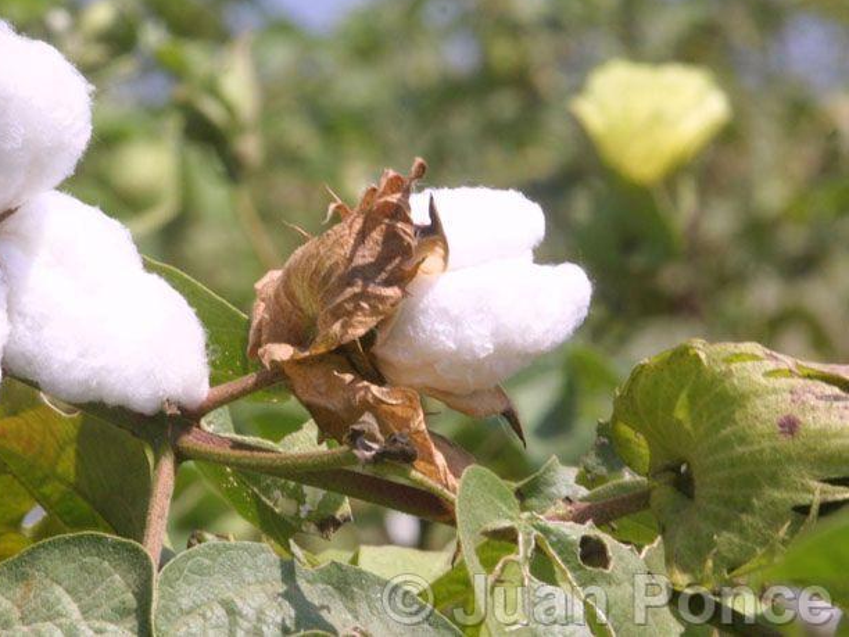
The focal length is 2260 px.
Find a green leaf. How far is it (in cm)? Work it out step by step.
Position in the image: (275, 596)
Endpoints: (158, 584), (458, 632)
Size in the image = sqrt((458 - 158)^2 + (632 - 584)^2) = 304 px
Actual size ≈ 4.5 cm
Depth = focal length * actual size / size in the image = 2260 * 4.5 / 304 = 33.5 cm
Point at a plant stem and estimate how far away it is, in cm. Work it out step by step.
Position in the image: (312, 472)
Endpoints: (176, 439), (451, 508)
Size in the image = sqrt((451 - 176)^2 + (508 - 439)^2) = 284 px
Actual size ≈ 4.4 cm
Depth = focal length * actual size / size in the image = 2260 * 4.4 / 284 = 35.0 cm
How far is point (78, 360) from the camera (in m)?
0.34
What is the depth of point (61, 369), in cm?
34.1
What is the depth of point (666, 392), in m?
0.36
